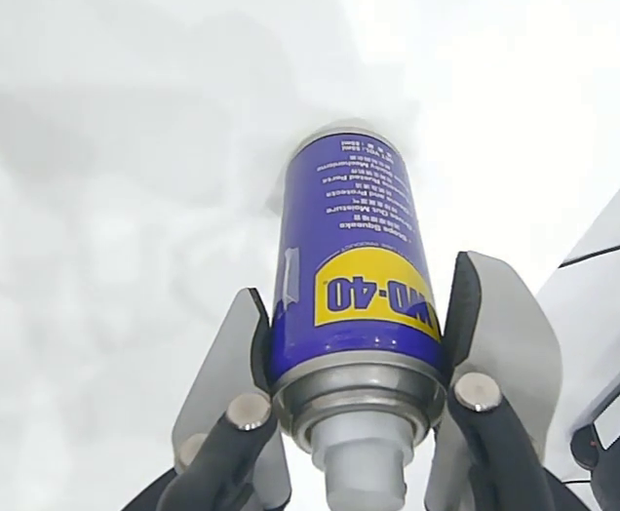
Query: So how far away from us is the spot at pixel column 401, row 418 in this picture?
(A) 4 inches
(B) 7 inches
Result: A
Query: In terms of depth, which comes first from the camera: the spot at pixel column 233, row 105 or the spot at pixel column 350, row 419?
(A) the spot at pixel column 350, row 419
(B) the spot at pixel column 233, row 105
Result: A
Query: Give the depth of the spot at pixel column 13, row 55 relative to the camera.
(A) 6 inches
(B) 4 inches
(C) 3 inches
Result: A
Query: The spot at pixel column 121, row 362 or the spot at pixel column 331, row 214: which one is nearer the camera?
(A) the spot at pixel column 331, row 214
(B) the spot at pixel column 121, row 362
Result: A
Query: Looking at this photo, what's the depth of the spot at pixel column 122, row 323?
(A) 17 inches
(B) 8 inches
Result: B
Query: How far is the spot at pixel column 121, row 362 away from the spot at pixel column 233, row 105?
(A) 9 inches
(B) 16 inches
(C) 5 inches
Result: C
